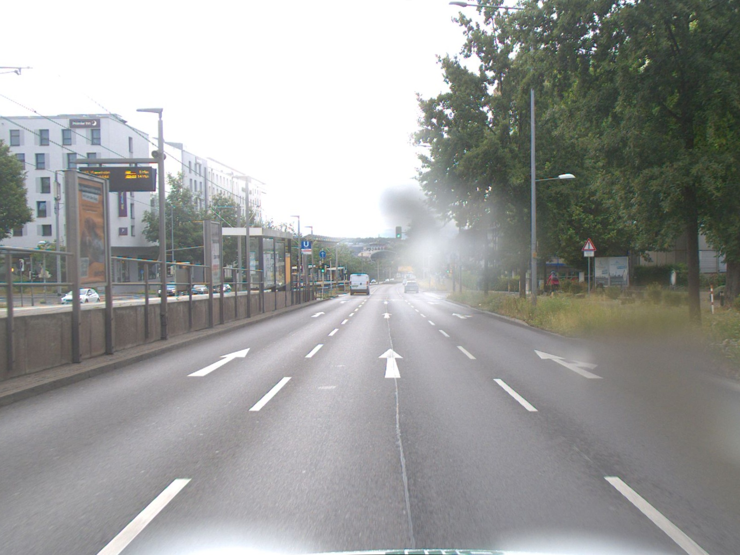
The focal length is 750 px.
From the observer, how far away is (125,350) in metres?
14.7

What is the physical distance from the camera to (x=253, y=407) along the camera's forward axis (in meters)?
9.11

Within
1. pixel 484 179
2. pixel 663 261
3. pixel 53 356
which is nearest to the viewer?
pixel 53 356

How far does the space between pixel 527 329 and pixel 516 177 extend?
28.8 feet

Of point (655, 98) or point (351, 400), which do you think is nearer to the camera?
point (351, 400)

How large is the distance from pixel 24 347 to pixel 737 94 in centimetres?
1254

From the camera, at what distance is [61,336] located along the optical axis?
1206cm

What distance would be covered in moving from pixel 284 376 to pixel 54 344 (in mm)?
3567

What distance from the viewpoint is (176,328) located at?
18525mm

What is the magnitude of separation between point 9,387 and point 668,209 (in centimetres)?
1116

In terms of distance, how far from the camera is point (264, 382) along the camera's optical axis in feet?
36.9

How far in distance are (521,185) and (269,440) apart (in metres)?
27.2

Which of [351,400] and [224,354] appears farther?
[224,354]

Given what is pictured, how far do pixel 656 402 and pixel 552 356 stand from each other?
18.9 feet

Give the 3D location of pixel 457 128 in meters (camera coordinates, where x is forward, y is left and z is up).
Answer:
(32.86, -3.85, 6.28)

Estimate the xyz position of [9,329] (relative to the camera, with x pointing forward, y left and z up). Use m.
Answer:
(10.39, 4.88, -0.67)

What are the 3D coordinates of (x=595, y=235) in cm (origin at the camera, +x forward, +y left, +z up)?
(4428, -1357, 240)

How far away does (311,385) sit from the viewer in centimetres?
1078

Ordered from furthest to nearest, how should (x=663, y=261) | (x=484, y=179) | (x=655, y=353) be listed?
(x=663, y=261) → (x=484, y=179) → (x=655, y=353)

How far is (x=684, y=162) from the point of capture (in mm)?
13817

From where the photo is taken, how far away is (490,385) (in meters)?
10.9

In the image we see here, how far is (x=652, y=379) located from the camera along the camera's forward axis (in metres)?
11.4

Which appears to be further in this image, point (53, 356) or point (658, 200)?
point (658, 200)
